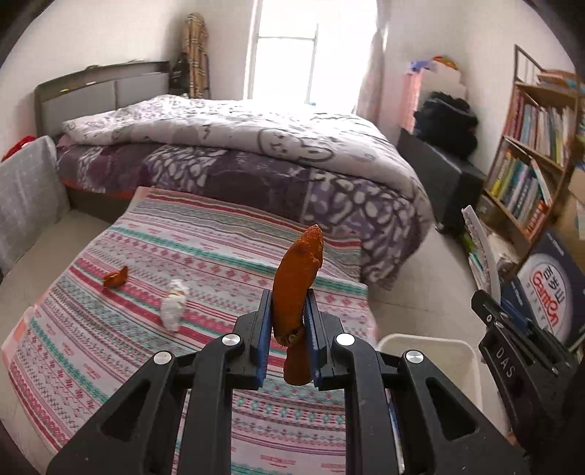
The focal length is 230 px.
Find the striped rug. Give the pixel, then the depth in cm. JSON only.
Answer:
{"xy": [110, 329], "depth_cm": 25.3}

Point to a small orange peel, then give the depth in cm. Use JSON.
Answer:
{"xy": [114, 278], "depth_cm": 31.1}

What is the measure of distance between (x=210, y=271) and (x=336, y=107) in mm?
2420

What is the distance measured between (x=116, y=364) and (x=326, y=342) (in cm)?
32.3

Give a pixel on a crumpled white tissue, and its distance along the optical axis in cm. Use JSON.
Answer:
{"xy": [173, 304], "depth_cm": 28.6}

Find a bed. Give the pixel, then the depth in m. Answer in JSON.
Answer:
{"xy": [255, 153], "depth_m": 0.583}

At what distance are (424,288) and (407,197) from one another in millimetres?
436

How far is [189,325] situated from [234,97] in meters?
2.71

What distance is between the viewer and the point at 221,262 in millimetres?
385

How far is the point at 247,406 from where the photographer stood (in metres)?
0.22

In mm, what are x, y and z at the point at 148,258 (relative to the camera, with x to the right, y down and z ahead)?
(-266, 32, 371)

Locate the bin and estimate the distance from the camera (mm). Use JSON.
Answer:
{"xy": [431, 347], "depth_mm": 304}

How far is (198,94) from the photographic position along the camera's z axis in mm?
2028

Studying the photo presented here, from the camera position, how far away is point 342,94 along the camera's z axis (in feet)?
6.57

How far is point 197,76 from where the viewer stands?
1877 mm

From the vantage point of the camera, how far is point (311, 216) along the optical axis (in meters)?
0.52

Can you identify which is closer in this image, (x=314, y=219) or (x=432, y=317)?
(x=314, y=219)

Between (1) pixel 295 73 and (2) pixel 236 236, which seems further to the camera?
(1) pixel 295 73

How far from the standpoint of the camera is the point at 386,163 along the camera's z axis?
0.52m

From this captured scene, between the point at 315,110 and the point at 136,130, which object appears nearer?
the point at 136,130

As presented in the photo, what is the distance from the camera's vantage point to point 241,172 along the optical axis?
0.53 metres

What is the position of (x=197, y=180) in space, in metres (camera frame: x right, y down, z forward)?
(-0.241, -0.164, 0.551)
